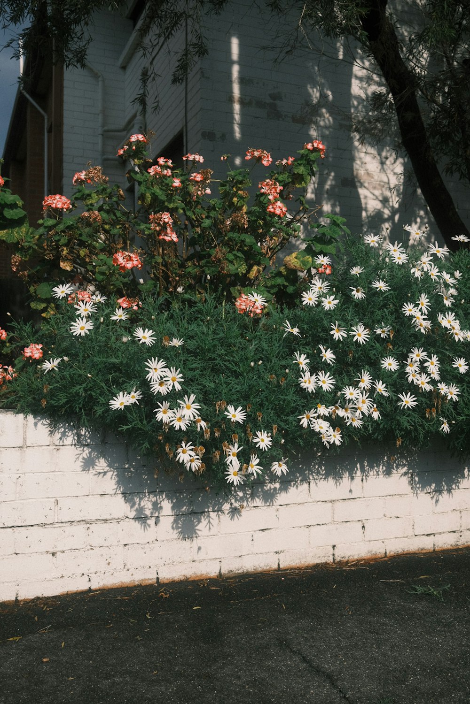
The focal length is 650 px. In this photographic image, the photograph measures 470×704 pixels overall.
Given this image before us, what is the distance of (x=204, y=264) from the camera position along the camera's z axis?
4.42 meters

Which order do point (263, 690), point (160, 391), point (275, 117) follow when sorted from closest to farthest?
point (263, 690) → point (160, 391) → point (275, 117)

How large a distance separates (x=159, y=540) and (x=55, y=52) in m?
5.08

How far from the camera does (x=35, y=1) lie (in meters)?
5.59

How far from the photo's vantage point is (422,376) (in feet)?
13.3

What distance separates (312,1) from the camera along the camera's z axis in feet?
17.8

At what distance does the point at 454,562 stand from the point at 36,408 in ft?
9.28

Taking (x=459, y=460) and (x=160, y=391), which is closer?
(x=160, y=391)

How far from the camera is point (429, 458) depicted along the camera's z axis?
4523mm

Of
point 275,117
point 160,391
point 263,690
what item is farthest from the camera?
point 275,117

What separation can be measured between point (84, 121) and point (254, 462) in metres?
7.58

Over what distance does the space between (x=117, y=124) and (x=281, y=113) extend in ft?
11.1

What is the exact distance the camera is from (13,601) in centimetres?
350

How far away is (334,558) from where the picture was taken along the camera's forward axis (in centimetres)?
420

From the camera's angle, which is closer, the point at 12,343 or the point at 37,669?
the point at 37,669

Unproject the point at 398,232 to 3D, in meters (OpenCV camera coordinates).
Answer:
(1.95, -1.43, 7.79)

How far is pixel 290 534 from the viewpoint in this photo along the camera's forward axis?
4.07m

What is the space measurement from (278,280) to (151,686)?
2.75 meters

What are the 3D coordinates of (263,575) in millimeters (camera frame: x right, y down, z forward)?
(172, 1354, 3945)

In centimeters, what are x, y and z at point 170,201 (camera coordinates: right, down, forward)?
(-44, -102, 443)

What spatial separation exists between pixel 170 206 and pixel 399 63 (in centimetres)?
294

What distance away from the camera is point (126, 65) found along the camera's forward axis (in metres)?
9.63
